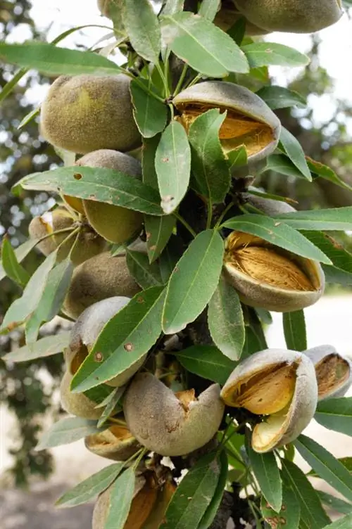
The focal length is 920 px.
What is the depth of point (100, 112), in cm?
38.2
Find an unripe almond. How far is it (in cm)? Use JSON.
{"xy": [171, 416], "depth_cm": 36.1}
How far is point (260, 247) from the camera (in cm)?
37.6
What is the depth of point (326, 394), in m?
0.400
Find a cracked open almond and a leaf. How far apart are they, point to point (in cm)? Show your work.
Cracked open almond: at (238, 117), depth ≈ 37.5 cm
Leaf: at (96, 186), depth ≈ 36.2 cm
Gap across the image ≈ 6.4 cm
Depth gap = 37.5 - 36.2 = 1.3 cm
Distance = sqrt(gap across the image^2 + depth gap^2) = sqrt(6.4^2 + 1.3^2) = 6.5 cm
